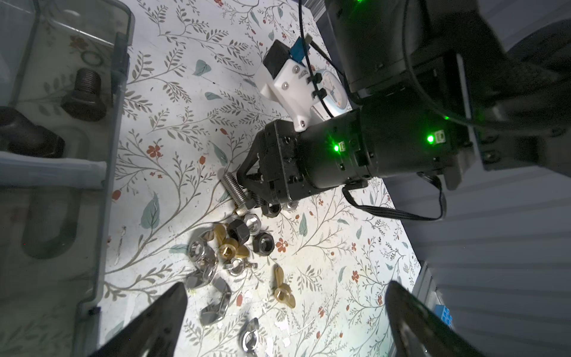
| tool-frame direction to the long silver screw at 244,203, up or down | Down. |
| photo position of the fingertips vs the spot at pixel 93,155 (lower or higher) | Lower. |
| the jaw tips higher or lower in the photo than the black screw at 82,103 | Lower. |
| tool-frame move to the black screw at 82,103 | 16.0 cm to the left, 6.6 cm up, 10.8 cm forward. |
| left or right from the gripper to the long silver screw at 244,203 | Left. |
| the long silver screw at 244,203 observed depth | 24.6 cm. |
